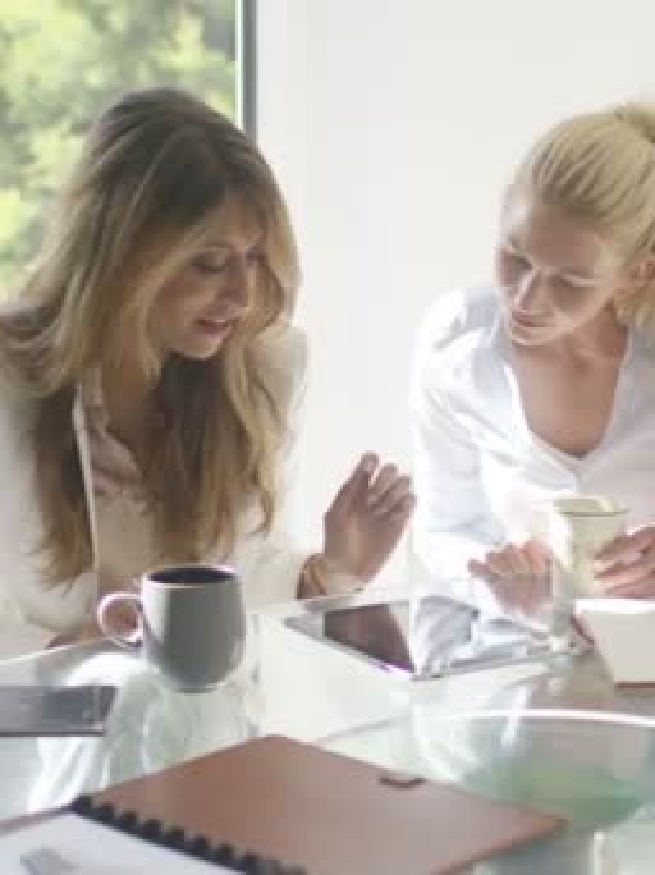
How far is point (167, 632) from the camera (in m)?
1.278
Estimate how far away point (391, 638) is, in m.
1.511
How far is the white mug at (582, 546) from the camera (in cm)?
156.0
